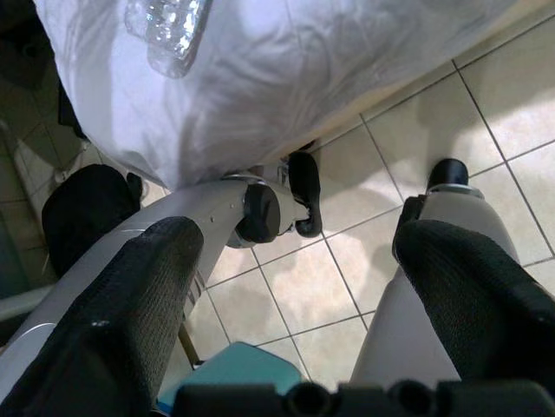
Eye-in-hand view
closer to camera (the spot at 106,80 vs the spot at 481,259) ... the spot at 481,259
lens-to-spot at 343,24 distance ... 28.0 cm
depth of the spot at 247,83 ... 32.1 cm
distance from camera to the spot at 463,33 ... 36.6 cm
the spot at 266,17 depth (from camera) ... 27.7 cm
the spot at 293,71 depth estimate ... 31.6 cm
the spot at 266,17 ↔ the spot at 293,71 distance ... 5.3 cm
